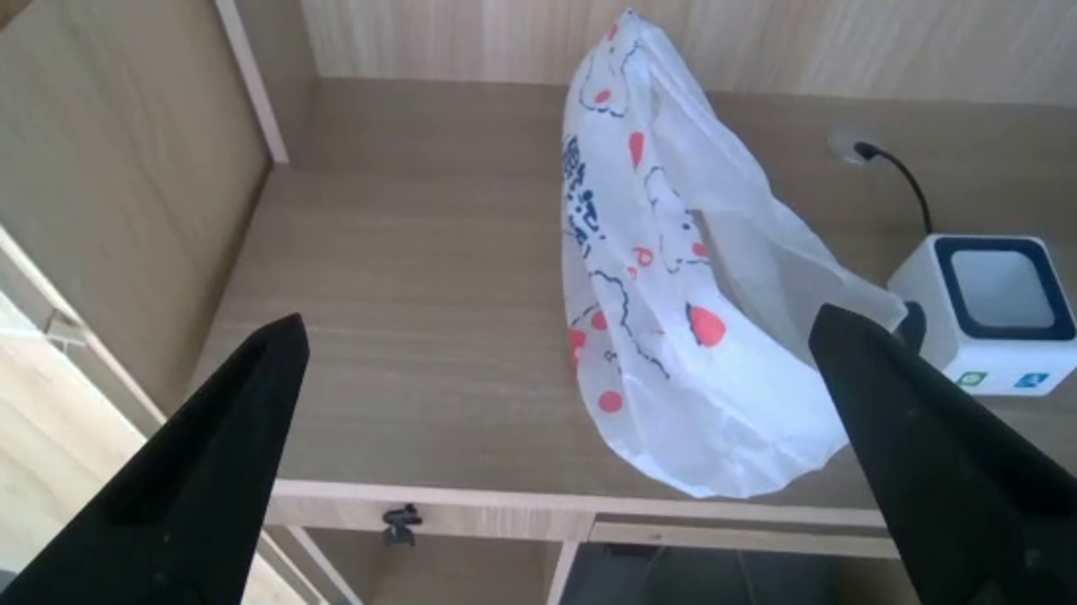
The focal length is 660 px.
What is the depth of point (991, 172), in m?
0.646
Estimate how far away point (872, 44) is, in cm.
65.3
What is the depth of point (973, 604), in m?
0.084
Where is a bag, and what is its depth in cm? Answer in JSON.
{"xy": [690, 301], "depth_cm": 40.2}
